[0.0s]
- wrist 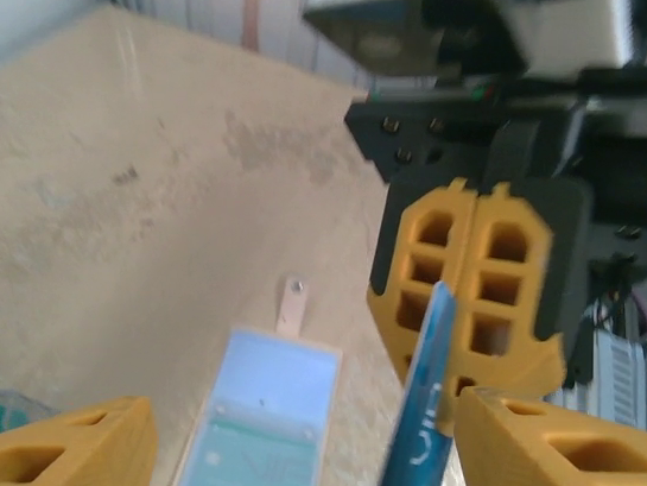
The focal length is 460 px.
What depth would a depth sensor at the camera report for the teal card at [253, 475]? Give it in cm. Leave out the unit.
34.0

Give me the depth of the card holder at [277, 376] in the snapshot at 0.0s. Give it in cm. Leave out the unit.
39.2

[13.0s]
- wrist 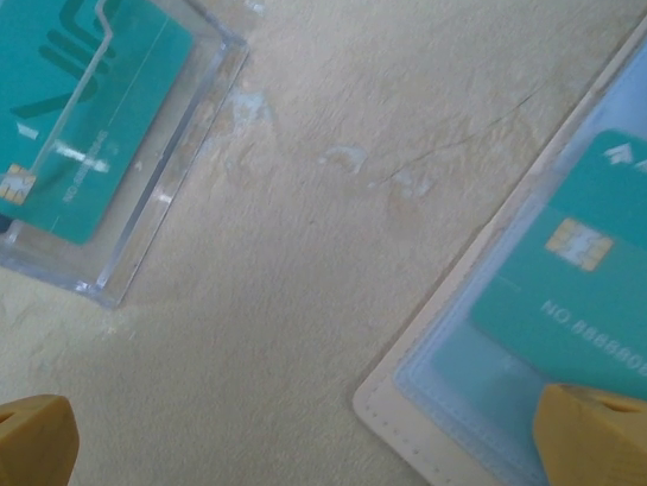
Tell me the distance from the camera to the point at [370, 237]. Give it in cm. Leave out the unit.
13.2

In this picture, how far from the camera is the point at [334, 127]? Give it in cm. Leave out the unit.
14.7

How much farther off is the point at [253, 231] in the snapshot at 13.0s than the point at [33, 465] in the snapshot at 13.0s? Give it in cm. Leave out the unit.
6.6

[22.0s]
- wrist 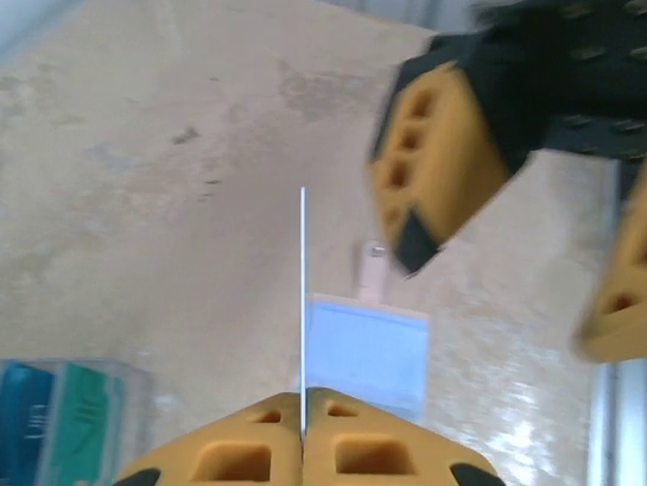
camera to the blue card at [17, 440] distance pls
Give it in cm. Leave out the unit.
27.2

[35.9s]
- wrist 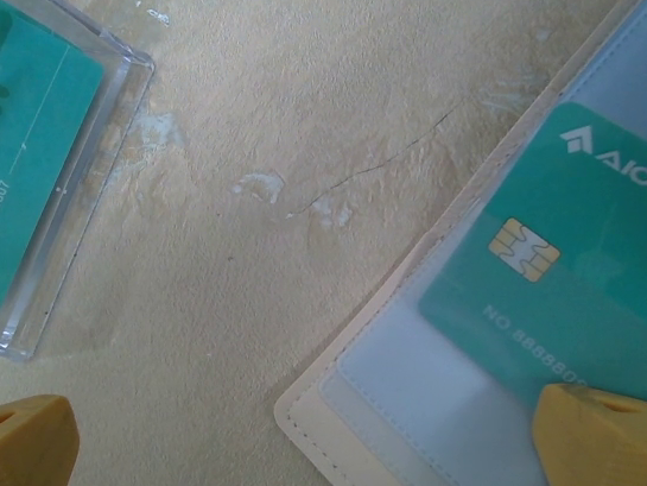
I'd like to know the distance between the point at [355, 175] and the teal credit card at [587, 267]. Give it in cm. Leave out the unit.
5.8

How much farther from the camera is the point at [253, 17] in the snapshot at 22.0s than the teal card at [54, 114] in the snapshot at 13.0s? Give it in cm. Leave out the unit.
48.7

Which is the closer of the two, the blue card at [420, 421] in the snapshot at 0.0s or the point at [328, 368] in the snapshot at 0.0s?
blue card at [420, 421] in the snapshot at 0.0s

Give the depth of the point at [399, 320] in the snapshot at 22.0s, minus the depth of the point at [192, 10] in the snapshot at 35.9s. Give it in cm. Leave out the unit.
23.8

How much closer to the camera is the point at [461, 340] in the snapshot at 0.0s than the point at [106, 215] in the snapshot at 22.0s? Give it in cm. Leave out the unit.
31.1

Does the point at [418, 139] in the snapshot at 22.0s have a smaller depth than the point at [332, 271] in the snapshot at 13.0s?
no

